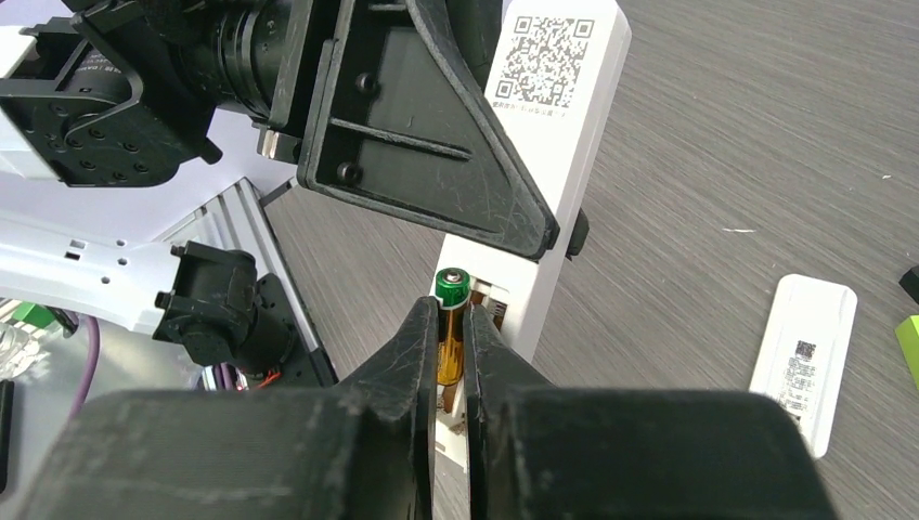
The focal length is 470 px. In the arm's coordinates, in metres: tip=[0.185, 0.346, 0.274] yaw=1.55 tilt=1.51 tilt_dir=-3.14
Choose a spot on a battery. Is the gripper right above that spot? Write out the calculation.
Battery: pixel (452, 293)
Going straight down, the gripper lands at: (452, 314)
Gap right in the image ≈ 0.006 m
Gap up in the image ≈ -0.003 m
Image right, in the arm's axes = (cos(yaw), sin(yaw)) = (cos(1.55), sin(1.55)) = (0.021, 1.000)
Image up, in the arm's axes = (-sin(yaw), cos(yaw)) = (-1.000, 0.021)
Move = gap right × image right + gap up × image up = 0.006 × (0.021, 1.000) + (-0.003) × (-1.000, 0.021) = (0.003, 0.006) m
Target = tip + move = (0.185, 0.346) + (0.003, 0.006) = (0.188, 0.352) m
Distance to move = √(0.003² + 0.006²) = 0.007 m
Lined up (within 0.02 m)? 0.007 < 0.02, so yes
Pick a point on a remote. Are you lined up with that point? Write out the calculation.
Remote: pixel (564, 131)
Going straight down, the gripper lands at: (452, 314)
Gap right in the image ≈ 0.044 m
Gap up in the image ≈ 0.033 m
Image right, in the arm's axes = (cos(yaw), sin(yaw)) = (cos(1.55), sin(1.55)) = (0.021, 1.000)
Image up, in the arm's axes = (-sin(yaw), cos(yaw)) = (-1.000, 0.021)
Move = gap right × image right + gap up × image up = 0.044 × (0.021, 1.000) + 0.033 × (-1.000, 0.021) = (-0.032, 0.045) m
Target = tip + move = (0.185, 0.346) + (-0.032, 0.045) = (0.153, 0.391) m
Distance to move = √((-0.032)² + 0.045²) = 0.055 m
Lined up (within 0.02 m)? 0.055 ≥ 0.02, so no
